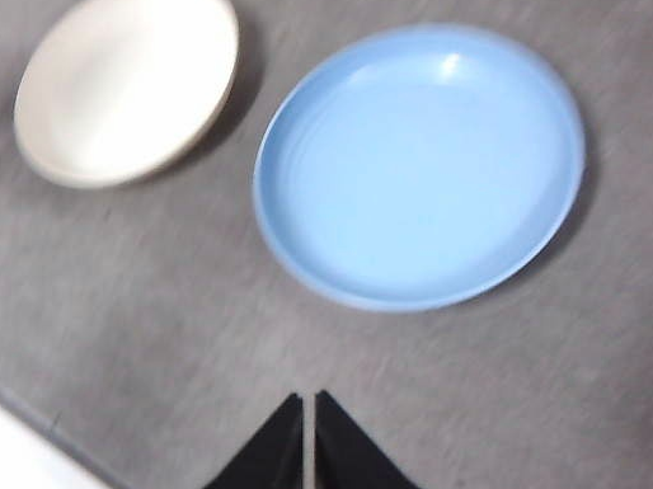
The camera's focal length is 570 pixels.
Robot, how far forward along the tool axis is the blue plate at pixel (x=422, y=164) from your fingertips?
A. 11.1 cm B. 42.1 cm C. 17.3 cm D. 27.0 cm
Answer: D
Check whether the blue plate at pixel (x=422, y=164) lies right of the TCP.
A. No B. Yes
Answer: B
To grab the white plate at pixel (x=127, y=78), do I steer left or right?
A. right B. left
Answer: B
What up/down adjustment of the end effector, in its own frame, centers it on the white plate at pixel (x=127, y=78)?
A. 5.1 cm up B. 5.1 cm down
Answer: A
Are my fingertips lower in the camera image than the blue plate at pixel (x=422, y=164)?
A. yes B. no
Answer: A
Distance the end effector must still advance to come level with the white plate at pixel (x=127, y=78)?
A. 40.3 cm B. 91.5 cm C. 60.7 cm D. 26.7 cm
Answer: A
